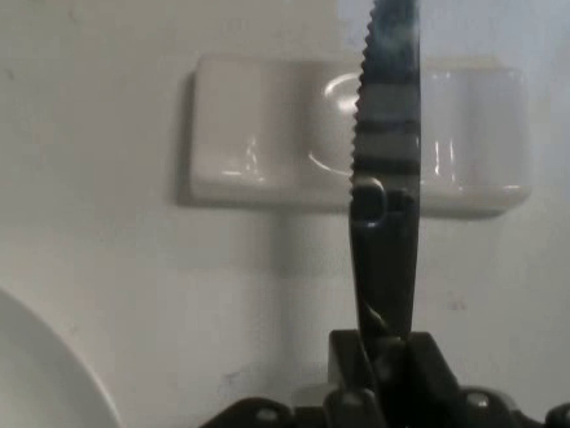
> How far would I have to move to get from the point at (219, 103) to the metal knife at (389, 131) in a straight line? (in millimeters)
About 73 millimeters
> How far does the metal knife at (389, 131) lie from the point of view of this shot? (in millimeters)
About 177 millimeters
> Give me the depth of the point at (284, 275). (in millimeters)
About 248 millimeters
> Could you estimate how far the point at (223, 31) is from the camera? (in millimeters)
About 257 millimeters
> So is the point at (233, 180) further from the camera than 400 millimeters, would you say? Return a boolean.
False
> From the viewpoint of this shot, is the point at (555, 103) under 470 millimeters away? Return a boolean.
True
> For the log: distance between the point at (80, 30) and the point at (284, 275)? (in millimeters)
About 102 millimeters
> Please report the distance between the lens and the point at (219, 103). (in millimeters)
About 235 millimeters
